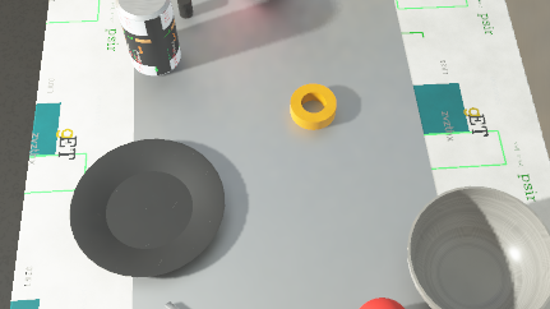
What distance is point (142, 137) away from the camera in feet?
3.244

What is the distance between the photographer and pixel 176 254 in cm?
89.6

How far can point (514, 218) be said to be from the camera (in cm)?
87.8

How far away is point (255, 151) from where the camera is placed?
977 mm

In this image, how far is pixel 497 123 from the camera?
994mm

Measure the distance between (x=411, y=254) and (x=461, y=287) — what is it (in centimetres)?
7.9

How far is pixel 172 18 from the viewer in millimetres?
972

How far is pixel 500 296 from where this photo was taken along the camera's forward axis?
34.27 inches

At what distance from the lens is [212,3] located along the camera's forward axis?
1.098m

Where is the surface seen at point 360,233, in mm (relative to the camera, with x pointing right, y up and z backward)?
(102, -94, -919)

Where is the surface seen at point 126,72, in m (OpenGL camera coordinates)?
(-0.197, 0.110, -1.040)

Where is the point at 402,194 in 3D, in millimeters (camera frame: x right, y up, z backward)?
(157, -50, -943)

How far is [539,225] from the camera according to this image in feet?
2.792
